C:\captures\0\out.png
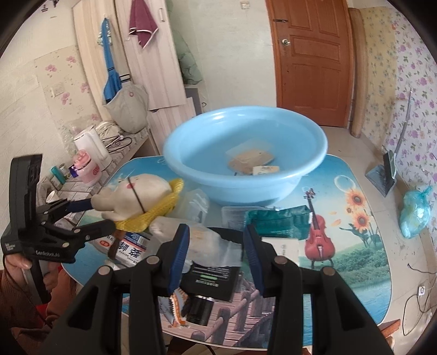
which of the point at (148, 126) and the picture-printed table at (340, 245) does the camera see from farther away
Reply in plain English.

Looks like the point at (148, 126).

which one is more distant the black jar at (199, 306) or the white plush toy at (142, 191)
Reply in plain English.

The white plush toy, it's more distant.

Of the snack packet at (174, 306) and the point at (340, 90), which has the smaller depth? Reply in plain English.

The snack packet at (174, 306), I think.

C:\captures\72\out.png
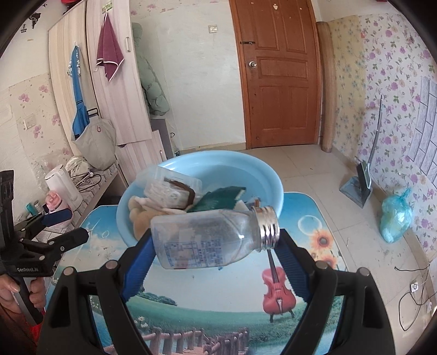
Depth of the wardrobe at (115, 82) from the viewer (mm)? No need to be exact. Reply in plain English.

Roughly 675 mm.

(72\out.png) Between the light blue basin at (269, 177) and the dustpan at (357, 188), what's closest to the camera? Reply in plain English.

Closer: the light blue basin

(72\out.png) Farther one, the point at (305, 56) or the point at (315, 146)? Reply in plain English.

The point at (315, 146) is further away.

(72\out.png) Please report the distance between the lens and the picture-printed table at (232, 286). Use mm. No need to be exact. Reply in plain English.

Close to 201 mm.

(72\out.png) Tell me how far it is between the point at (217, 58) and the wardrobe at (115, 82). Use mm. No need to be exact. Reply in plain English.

Around 942 mm.

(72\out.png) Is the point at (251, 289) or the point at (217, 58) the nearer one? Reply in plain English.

The point at (251, 289) is closer to the camera.

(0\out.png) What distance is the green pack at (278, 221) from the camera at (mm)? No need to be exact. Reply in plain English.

Somewhere near 181 mm.

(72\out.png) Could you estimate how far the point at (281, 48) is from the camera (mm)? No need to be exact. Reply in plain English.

Roughly 1089 mm from the viewpoint.

